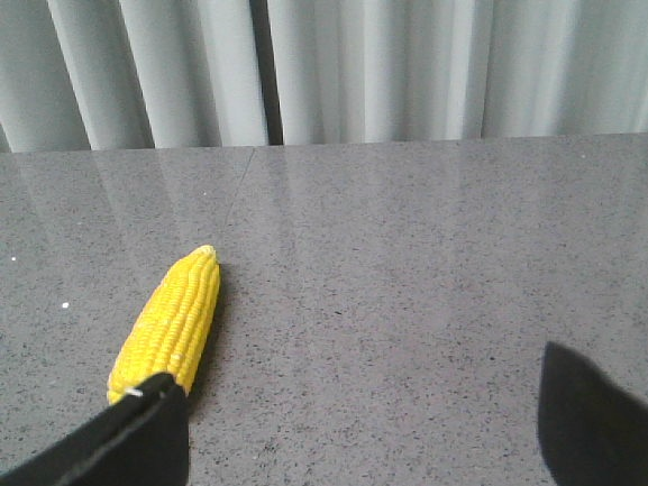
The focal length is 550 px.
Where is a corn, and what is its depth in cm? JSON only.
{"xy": [165, 341], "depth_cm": 35.9}
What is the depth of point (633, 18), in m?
0.690
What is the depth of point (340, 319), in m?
0.441
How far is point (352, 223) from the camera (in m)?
0.568
